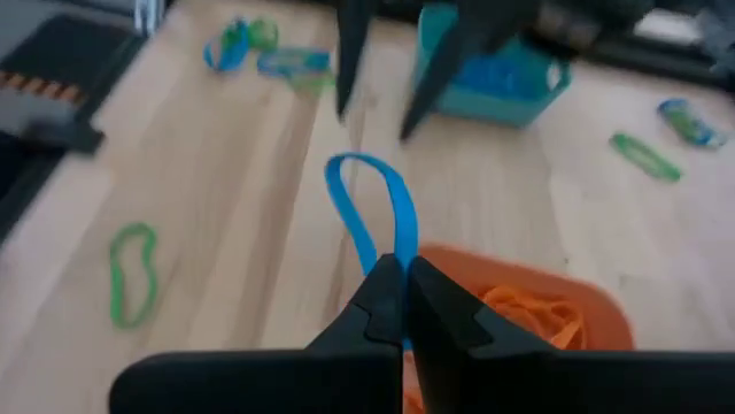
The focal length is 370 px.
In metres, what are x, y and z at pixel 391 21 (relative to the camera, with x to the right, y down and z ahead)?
(0.028, -0.238, 0.469)

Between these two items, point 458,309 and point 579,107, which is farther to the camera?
point 579,107

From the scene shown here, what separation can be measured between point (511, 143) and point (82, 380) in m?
0.395

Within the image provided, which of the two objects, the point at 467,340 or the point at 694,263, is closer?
the point at 467,340

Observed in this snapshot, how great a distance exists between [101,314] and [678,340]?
42.2 centimetres

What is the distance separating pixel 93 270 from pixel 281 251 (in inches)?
4.87

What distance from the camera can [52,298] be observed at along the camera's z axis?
233 mm

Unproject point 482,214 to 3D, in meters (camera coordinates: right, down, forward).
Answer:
(0.100, 0.004, 0.328)

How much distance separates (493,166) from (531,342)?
0.322m

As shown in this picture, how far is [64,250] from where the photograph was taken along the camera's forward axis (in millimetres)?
250

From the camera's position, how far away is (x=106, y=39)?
363 mm

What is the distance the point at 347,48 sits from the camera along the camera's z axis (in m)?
0.150

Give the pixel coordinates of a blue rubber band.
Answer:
(368, 206)

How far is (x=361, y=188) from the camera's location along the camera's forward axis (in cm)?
32.1

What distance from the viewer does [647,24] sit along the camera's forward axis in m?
0.585

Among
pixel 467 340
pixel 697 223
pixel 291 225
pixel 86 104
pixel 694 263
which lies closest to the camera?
pixel 467 340

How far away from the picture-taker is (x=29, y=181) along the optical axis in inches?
10.70

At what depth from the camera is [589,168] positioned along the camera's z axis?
0.385 metres
